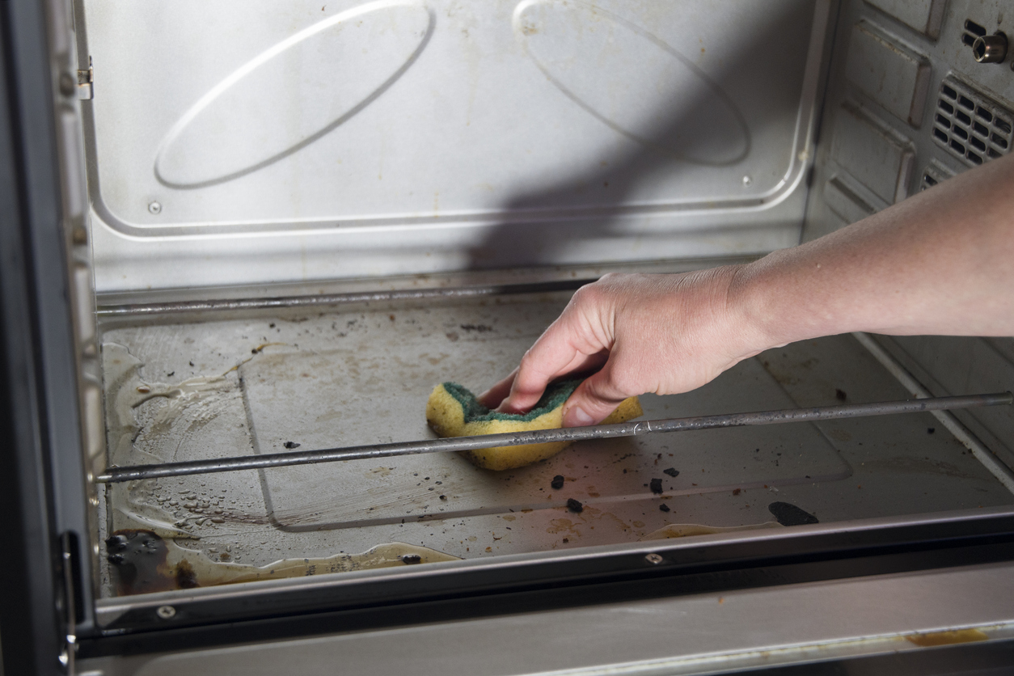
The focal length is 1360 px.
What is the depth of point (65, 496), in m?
0.446
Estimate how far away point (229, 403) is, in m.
0.667
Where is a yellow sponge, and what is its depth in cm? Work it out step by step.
Position in the image: (485, 420)
Edges: (426, 420), (643, 412)
Span in pixels = √((643 - 426)² + (420 - 412)²) = 217 px
True span ≈ 10.0 cm
Depth = focal length · true span / span in pixels = 1360 · 10.0 / 217 = 62.7 cm
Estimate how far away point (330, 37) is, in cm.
68.3
